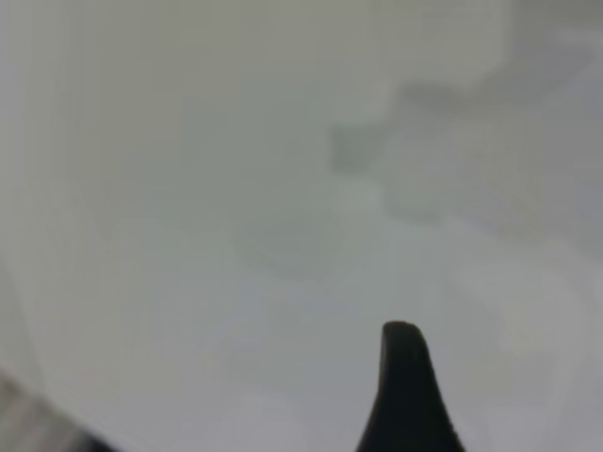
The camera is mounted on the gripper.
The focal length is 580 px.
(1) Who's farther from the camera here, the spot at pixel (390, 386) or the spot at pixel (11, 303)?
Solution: That's the spot at pixel (11, 303).
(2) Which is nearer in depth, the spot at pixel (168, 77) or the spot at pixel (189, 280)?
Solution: The spot at pixel (168, 77) is in front.
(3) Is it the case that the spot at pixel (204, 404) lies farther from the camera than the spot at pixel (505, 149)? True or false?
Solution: True.
